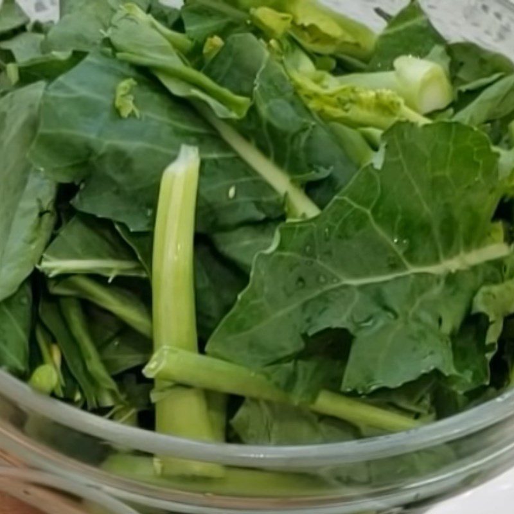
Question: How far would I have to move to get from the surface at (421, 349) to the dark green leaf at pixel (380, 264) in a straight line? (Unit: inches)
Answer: Approximately 1.1 inches

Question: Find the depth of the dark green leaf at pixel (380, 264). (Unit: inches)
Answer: Approximately 18.8 inches

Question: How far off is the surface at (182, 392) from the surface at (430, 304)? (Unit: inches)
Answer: Approximately 3.0 inches

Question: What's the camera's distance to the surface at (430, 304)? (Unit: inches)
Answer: Approximately 19.0 inches

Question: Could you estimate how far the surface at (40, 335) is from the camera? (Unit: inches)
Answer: Approximately 19.6 inches

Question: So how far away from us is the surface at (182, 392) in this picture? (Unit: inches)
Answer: Approximately 18.5 inches

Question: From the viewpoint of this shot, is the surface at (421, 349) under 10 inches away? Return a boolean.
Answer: False

